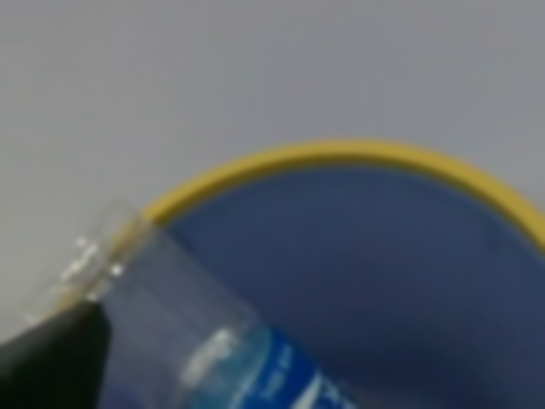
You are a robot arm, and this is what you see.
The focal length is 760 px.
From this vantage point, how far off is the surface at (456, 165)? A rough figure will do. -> 0.35 m
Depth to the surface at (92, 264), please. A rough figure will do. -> 0.33 m
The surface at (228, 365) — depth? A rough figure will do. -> 0.33 m
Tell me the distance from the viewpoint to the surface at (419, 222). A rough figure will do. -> 0.38 m
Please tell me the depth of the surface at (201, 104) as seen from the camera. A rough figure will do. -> 0.50 m
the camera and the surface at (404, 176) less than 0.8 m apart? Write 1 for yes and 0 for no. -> 1
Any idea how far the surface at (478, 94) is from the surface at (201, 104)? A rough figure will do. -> 0.18 m
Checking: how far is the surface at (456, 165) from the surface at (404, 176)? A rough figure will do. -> 0.03 m
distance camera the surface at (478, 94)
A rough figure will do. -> 0.48 m
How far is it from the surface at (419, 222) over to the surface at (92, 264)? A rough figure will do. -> 0.16 m
